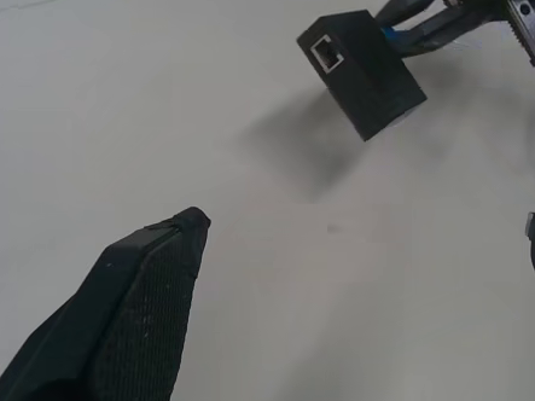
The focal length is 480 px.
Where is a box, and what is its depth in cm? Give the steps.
Position in the image: (361, 75)
Edge pixels: (326, 16), (394, 119)
Size in pixels = √((394 - 326)² + (119 - 16)²) = 123 px
Physical size ≈ 5.7 cm
Distance = focal length · physical size / size in pixels = 480 · 5.7 / 123 = 22.2 cm
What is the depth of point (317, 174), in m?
0.26
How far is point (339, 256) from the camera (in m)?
0.23
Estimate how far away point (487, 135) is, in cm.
34.8
